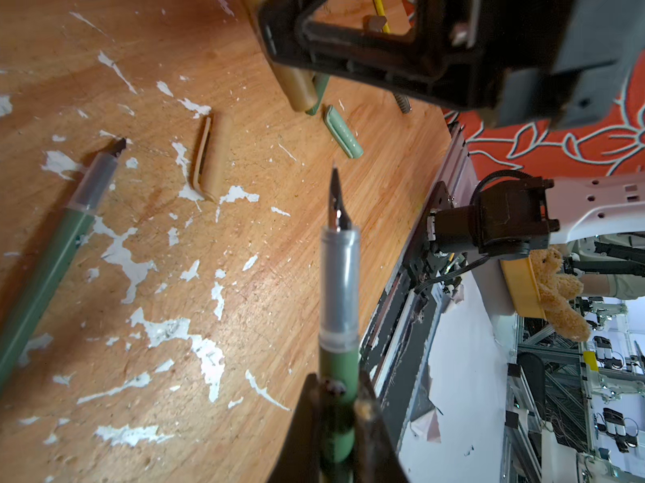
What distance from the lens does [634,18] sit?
2.35 inches

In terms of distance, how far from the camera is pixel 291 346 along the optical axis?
8.68 inches

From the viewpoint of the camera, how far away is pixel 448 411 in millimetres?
401

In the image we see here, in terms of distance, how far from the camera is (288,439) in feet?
0.225

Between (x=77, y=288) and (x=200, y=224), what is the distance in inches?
2.63

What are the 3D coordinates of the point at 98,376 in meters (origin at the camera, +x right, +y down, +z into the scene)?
(-0.110, 0.062, 0.140)

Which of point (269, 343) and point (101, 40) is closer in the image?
point (101, 40)

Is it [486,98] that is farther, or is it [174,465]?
[174,465]

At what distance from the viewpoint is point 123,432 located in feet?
0.475

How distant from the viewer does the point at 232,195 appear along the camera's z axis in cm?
19.8

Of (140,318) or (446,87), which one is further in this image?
(140,318)

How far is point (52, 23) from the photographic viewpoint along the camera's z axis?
139mm

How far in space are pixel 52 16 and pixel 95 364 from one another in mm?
165

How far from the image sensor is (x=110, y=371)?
0.470ft

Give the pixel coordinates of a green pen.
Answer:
(338,293)

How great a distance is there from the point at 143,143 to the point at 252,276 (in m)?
0.103

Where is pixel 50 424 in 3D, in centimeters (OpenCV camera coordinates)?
(-12.1, 7.6, 12.8)

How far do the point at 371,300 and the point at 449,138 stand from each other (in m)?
0.391
